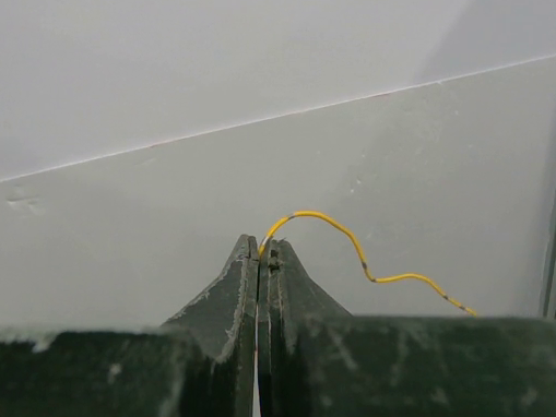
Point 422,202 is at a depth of 71.8 cm.
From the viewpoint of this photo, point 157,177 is 51.6 cm away.
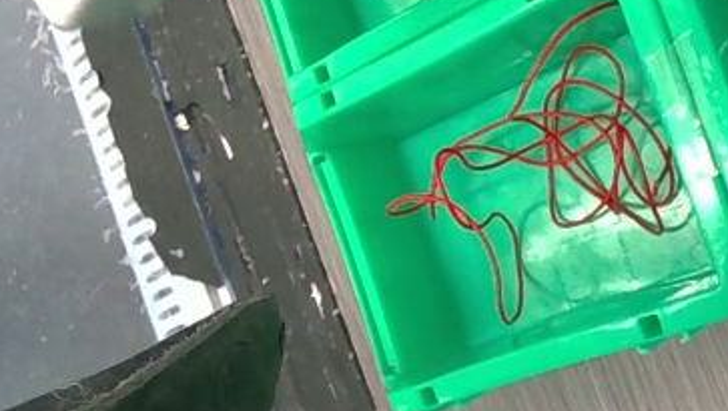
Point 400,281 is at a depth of 37.2 cm.
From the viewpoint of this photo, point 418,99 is 33.2 cm away.
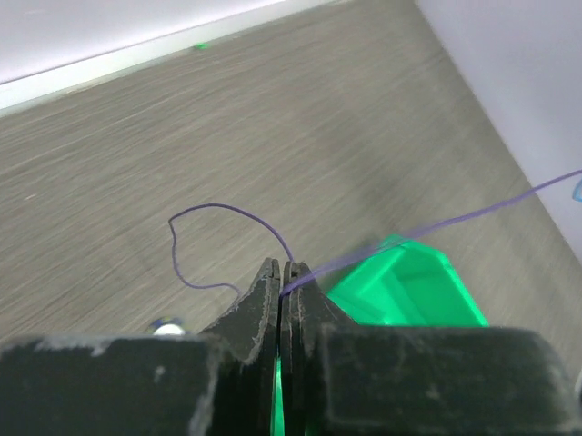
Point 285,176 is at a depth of 45.5 cm.
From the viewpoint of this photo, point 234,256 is 39.9 cm away.
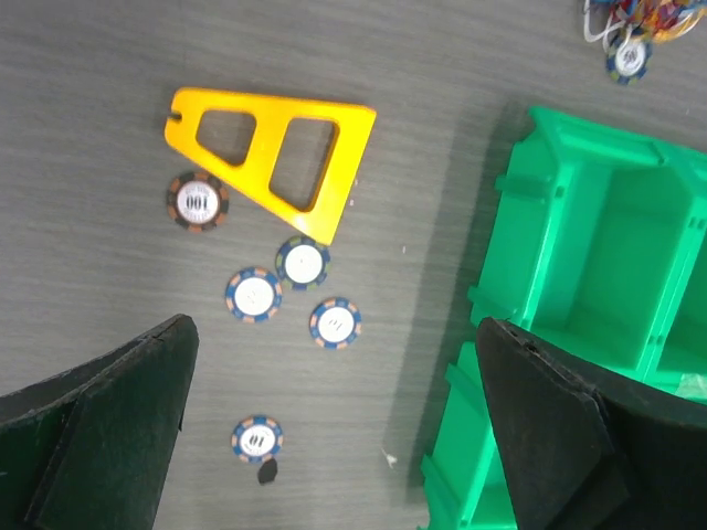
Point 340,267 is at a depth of 36.0 cm.
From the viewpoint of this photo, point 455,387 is 39.2 cm away.
